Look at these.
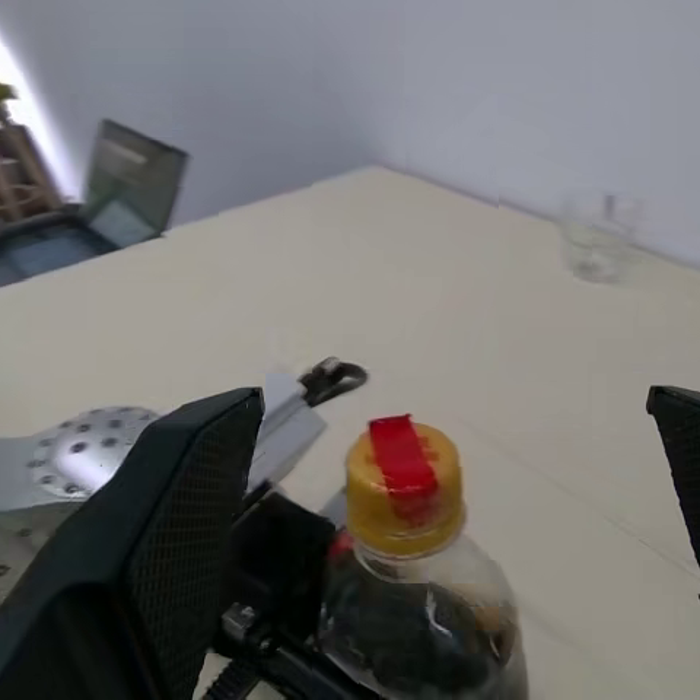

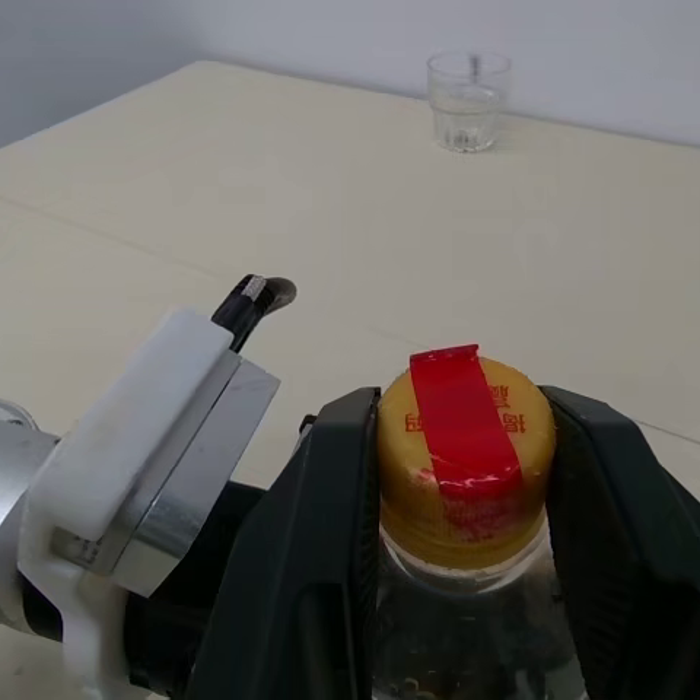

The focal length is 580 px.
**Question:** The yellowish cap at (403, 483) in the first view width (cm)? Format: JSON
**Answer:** {"value_cm": 2.5}

